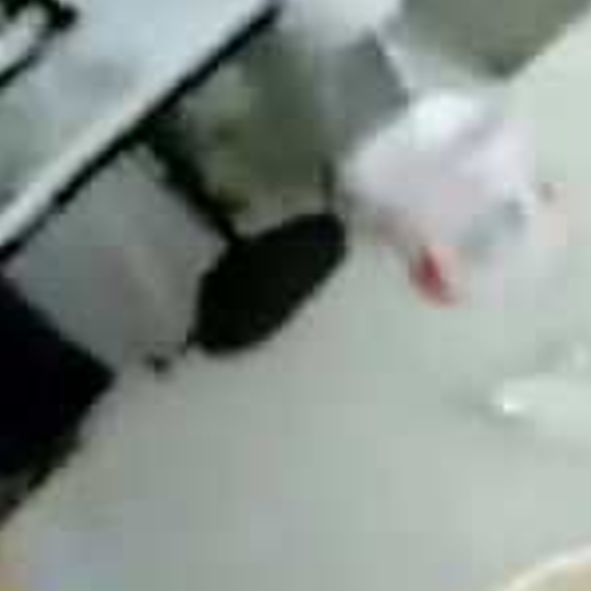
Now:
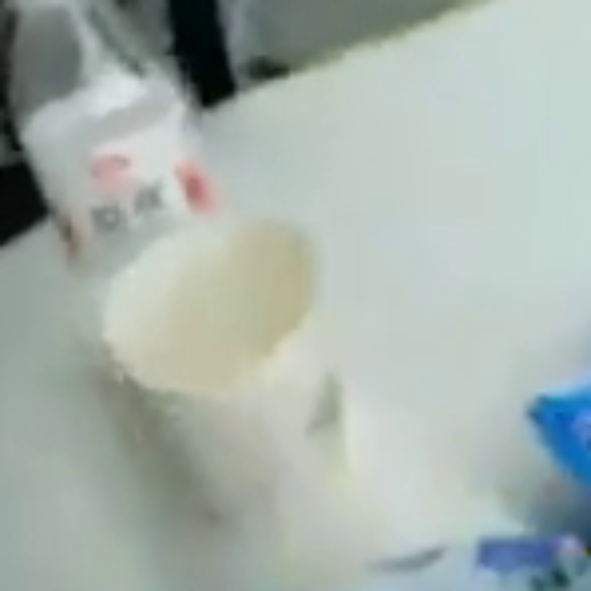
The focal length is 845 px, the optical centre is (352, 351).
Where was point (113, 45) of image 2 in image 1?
[420, 63]
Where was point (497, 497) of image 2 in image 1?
out of view
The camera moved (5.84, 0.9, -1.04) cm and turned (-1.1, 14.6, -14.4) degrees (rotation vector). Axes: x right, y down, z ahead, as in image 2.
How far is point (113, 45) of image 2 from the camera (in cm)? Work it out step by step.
Same point in image 1: (420, 63)
Lens distortion: too large to triangulate
Depth by eye ≈ 24.4 cm
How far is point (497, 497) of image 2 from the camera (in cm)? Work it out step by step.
Same point in image 1: out of view, so can't triangulate
Depth by eye ≈ 26.5 cm
